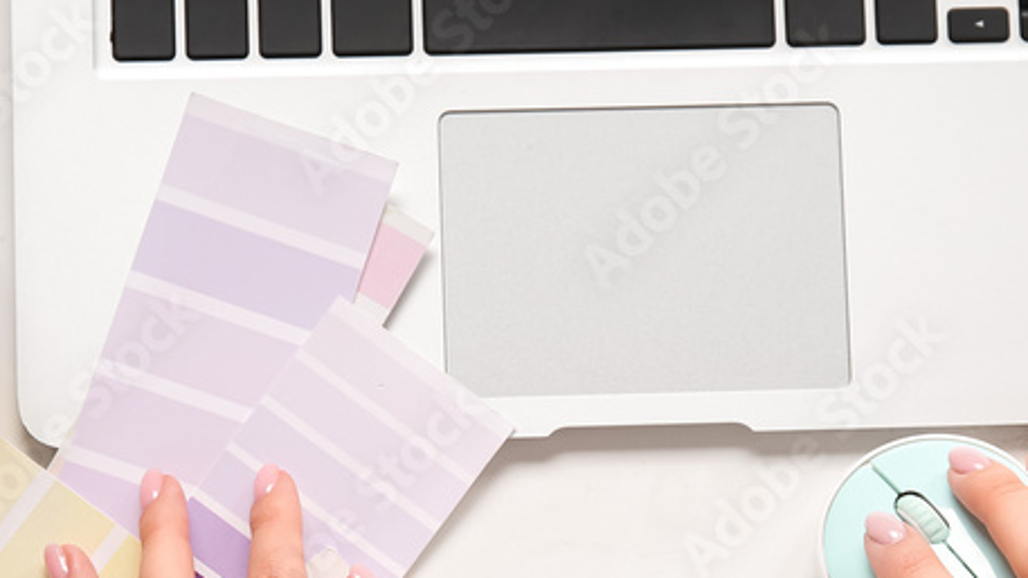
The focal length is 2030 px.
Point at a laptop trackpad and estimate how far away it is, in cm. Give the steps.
Position in the image: (644, 248)
Edges: (442, 244), (837, 248)
Apparent size = √((837 − 442)² + (248 − 244)²) = 395 px
Physical size ≈ 10.2 cm
Distance from the camera = focal length × physical size ÷ apparent size = 2030 × 10.2 ÷ 395 = 52.4 cm
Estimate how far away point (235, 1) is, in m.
0.52
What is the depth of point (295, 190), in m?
0.52
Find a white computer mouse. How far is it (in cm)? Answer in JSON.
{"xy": [959, 549], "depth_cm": 51.2}
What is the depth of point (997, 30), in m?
0.52
